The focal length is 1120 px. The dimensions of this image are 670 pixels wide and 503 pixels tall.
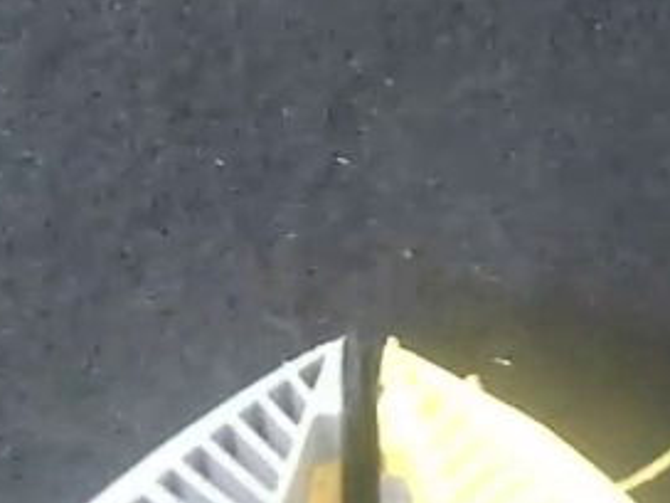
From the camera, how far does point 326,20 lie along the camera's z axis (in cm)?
14.8

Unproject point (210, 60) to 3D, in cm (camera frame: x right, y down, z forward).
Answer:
(-1.6, -2.5, 14.9)

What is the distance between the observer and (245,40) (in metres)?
0.149

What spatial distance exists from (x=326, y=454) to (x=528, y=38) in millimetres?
62

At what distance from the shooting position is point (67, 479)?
0.472ft

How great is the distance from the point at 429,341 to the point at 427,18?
0.042m

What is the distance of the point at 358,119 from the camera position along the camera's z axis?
145 mm

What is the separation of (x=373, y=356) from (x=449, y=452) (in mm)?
32

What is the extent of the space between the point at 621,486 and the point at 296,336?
4.4 cm

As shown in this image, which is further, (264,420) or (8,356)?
(8,356)

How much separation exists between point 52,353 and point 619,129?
77 millimetres

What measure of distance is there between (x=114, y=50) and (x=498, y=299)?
0.197 feet

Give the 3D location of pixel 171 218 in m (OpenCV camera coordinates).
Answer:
(-0.021, -0.004, 0.147)

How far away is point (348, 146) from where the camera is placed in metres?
0.145

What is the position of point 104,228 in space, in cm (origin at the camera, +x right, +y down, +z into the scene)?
(-2.9, -0.3, 14.8)

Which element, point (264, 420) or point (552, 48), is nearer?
point (264, 420)

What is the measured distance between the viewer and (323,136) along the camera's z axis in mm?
146

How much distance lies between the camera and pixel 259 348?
0.143m

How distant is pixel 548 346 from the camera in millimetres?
138

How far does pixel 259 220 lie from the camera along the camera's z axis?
145 millimetres
